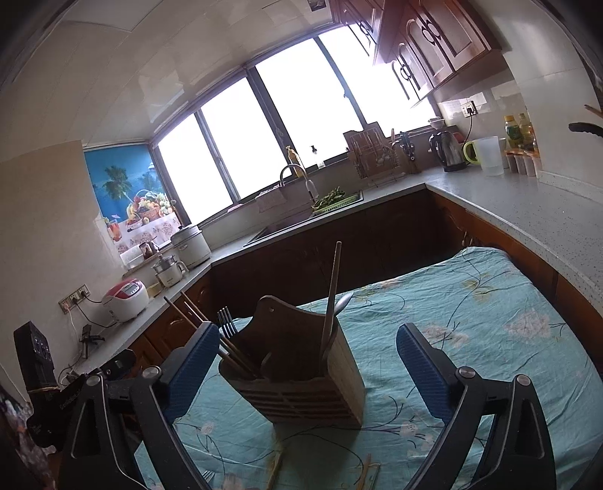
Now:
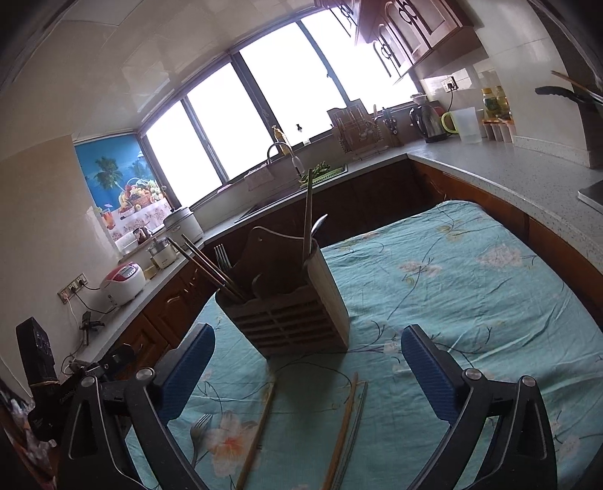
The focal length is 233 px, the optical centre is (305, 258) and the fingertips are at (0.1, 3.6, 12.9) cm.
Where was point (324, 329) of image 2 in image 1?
[339, 412]
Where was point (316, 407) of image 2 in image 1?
[326, 484]
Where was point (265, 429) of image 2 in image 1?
out of view
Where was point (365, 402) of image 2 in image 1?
[376, 485]
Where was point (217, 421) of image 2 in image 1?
[219, 481]
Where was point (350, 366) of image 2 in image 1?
[363, 446]
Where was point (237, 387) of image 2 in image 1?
[241, 449]
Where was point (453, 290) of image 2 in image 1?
[479, 365]
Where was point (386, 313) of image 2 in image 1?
[405, 389]
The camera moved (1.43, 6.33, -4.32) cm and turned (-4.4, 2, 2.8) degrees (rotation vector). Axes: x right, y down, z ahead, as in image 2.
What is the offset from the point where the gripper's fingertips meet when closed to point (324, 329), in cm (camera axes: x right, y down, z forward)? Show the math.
In image 1: (339, 412)
Lens distortion: too large to triangulate
Estimated depth ~ 26.6 cm
Right of the camera ~ 2.2 cm
Down from the camera ~ 8.5 cm
Offset = (right, down, depth) - fingertips = (2.2, 8.5, 26.6) - (0.1, 3.6, 12.9) = (2.1, 4.9, 13.7) cm
Between the fingers? no
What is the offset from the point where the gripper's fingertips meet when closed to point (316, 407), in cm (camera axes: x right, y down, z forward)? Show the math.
In image 1: (326, 484)
Lens distortion: too large to triangulate
Estimated depth ~ 22.0 cm
Right of the camera ~ 1.2 cm
Down from the camera ~ 16.6 cm
Offset = (right, down, depth) - fingertips = (1.2, 16.6, 22.0) - (0.1, 3.6, 12.9) = (1.1, 13.0, 9.1) cm
Between the fingers? no
